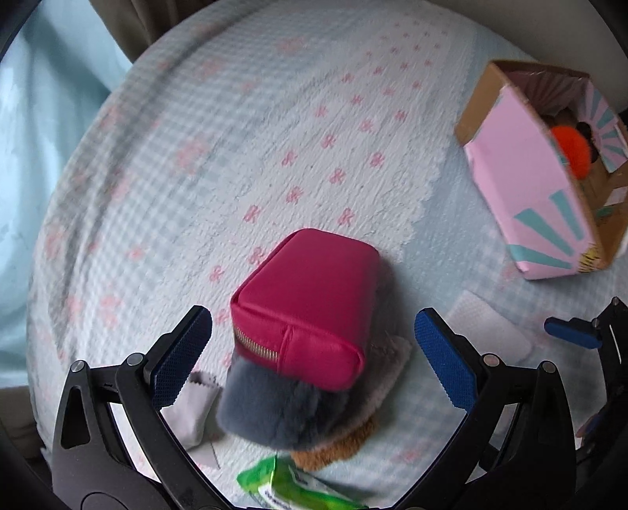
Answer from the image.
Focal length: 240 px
The grey cloth at pixel (192,412) from the pink zip pouch at pixel (310,306), distance (centimetres)? Just the number.
16.2
The pink zip pouch at pixel (310,306) closer than 20 centimeters to the lens?
Yes.
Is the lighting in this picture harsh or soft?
Soft and fairly dim
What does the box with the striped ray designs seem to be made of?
It seems to be made of cardboard with coloured paper on it.
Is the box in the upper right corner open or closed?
Open
Need to know the nearer one: the surface at (183,244) or the grey cloth at pixel (192,412).
grey cloth at pixel (192,412)
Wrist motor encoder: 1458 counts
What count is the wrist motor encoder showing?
1458 counts
